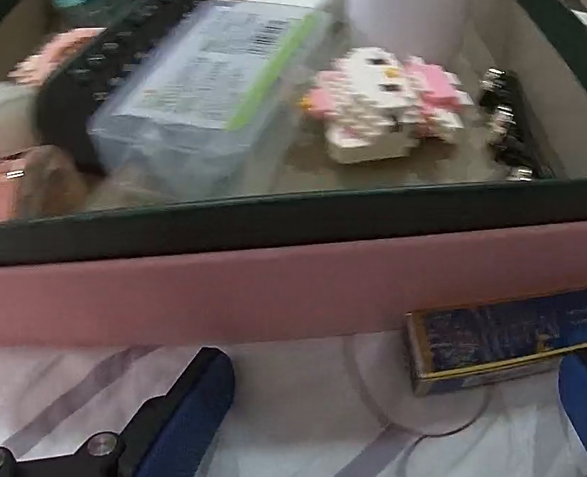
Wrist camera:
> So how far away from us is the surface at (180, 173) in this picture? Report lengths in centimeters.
It's 13.6 cm away.
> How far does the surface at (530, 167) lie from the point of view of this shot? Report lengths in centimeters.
13.9 cm from the camera.
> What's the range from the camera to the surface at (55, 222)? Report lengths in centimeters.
Roughly 8.0 cm.
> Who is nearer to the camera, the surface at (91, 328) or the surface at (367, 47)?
The surface at (91, 328), by the look of it.
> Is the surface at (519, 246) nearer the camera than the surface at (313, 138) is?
Yes.
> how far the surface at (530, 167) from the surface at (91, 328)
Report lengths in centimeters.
The distance is about 15.3 cm.
